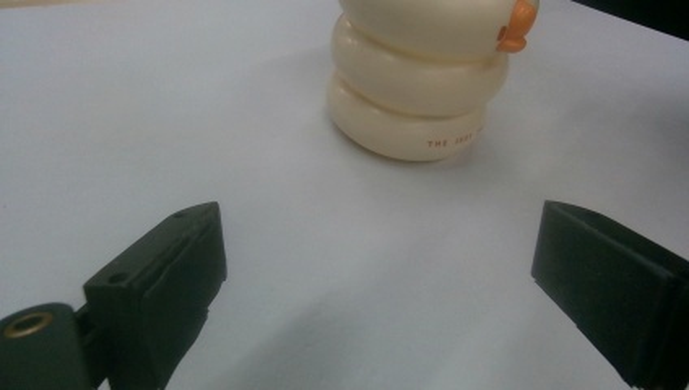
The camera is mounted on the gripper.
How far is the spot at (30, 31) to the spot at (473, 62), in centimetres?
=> 31.7
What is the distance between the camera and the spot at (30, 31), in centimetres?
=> 26.3
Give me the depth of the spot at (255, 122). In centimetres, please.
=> 22.2
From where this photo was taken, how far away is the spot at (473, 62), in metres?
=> 0.167
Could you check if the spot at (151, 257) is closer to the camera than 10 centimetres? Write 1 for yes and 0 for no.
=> 1
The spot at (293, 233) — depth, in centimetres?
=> 16.9
